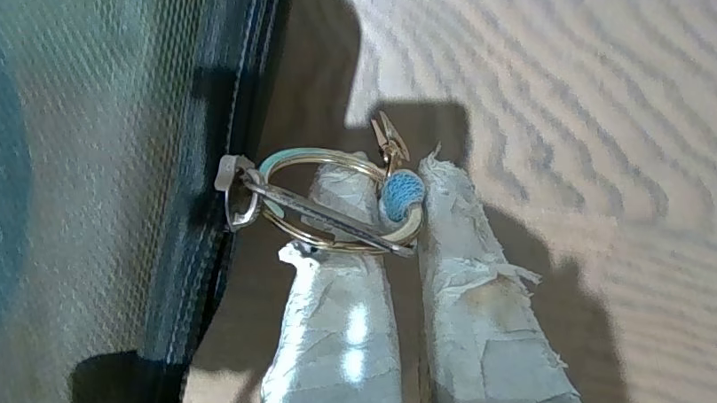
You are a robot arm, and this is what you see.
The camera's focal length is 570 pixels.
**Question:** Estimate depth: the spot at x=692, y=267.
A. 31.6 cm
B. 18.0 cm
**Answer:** A

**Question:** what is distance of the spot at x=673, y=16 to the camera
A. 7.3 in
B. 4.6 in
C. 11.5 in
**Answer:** C

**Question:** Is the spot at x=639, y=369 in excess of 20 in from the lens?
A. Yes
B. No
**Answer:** B

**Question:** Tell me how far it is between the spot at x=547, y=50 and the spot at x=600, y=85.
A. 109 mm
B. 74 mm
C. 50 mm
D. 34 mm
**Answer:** D

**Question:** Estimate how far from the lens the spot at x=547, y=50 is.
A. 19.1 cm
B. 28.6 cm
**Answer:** B

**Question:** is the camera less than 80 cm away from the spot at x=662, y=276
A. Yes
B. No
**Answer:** A

